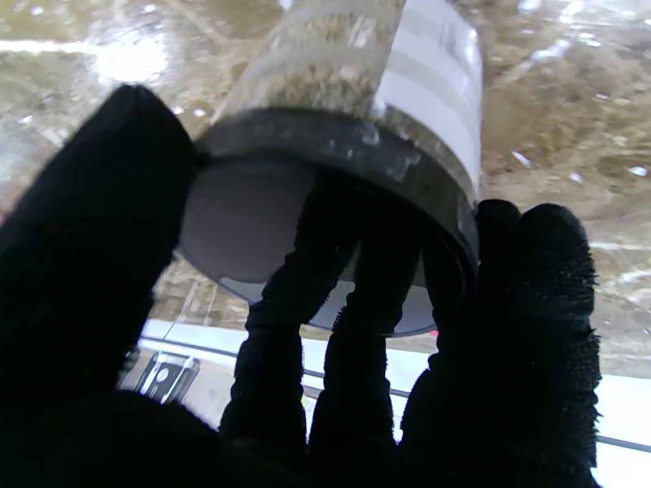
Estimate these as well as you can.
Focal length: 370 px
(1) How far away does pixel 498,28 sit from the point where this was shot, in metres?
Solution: Around 0.128 metres.
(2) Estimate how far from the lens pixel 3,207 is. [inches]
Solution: Around 13.4 inches.
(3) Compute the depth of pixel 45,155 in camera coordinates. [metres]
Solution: Around 0.256 metres.
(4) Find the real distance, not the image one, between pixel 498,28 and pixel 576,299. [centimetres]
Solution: Around 9.9 centimetres.
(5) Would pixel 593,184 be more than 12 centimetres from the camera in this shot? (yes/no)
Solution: Yes.
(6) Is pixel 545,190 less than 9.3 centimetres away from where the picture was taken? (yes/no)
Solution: No.
